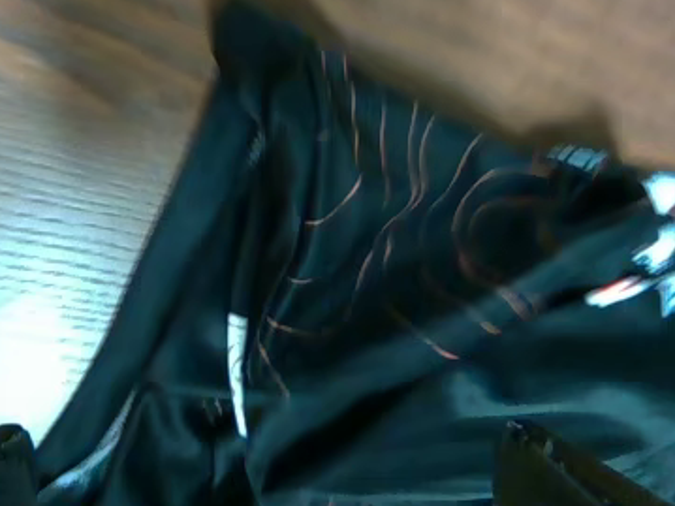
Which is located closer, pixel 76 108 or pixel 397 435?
pixel 76 108

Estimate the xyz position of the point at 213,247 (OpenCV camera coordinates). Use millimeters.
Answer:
(-38, -2, 185)

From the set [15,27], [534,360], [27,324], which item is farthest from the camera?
[534,360]

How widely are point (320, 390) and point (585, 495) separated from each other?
100 mm

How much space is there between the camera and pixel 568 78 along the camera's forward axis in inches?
8.45

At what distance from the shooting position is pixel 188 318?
0.185 m

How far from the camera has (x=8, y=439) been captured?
8.2 cm

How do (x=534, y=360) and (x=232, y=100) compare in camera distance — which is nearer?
(x=232, y=100)

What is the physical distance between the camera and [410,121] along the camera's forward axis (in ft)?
0.622

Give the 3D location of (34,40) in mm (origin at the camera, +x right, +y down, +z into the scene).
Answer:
(-84, -59, 159)

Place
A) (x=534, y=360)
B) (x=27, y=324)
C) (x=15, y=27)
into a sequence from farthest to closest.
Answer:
1. (x=534, y=360)
2. (x=27, y=324)
3. (x=15, y=27)

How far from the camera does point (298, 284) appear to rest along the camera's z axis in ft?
0.554

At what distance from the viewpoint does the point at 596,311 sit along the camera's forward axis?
213 millimetres

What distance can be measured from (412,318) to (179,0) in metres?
0.112

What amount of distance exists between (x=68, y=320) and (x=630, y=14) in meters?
0.211

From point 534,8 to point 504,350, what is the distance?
111 mm

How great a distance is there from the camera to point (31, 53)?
0.160m

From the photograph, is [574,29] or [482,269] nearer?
[482,269]

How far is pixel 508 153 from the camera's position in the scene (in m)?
0.203

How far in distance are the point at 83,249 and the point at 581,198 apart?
0.157 metres

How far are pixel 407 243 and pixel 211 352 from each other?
6.9cm

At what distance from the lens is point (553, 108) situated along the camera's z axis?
216mm

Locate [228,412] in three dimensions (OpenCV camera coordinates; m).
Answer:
(-0.036, 0.053, 0.199)
